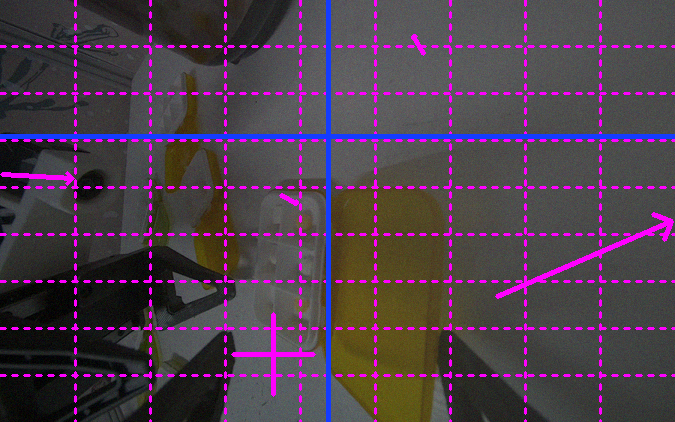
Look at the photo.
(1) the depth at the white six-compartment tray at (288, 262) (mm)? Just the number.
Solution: 163
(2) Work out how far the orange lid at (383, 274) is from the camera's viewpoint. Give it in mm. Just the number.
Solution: 125
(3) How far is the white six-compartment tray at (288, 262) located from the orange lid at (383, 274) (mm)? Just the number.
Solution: 69
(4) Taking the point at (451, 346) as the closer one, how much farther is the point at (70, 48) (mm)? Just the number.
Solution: 466
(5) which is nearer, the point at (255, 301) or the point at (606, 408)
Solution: point at (606, 408)
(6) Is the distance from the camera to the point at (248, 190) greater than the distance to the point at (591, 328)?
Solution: yes
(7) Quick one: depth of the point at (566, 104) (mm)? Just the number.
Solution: 89
